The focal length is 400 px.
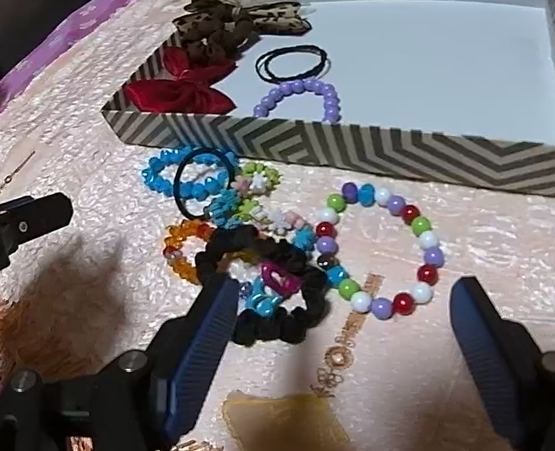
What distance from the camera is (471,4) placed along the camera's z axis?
11.28 inches

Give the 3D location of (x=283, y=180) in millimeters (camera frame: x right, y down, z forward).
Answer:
(4, -26, 234)

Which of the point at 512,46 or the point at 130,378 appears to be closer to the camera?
the point at 130,378

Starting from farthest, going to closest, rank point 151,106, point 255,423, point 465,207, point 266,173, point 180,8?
1. point 180,8
2. point 151,106
3. point 266,173
4. point 465,207
5. point 255,423

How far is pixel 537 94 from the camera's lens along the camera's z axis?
20.8 centimetres

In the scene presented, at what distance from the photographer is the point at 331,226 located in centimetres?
19.8

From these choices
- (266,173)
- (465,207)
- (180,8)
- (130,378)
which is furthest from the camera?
(180,8)

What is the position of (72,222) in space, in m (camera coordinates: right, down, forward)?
(-0.157, 0.002, 0.278)

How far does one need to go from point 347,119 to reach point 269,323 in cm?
14.0

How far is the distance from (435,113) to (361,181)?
69 mm

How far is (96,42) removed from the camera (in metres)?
0.524

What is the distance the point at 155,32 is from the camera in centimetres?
46.6

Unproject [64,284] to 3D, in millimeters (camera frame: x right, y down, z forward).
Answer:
(-145, 43, 242)

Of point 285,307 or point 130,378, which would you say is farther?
point 285,307

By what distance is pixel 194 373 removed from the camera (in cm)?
8.8

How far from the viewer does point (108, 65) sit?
448mm

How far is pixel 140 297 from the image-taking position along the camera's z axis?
0.218m

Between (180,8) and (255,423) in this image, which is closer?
(255,423)

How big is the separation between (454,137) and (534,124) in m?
0.081

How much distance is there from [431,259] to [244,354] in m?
0.097

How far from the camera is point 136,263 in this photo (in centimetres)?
23.3

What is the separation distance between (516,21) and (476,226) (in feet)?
0.696

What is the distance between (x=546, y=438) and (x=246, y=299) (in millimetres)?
156
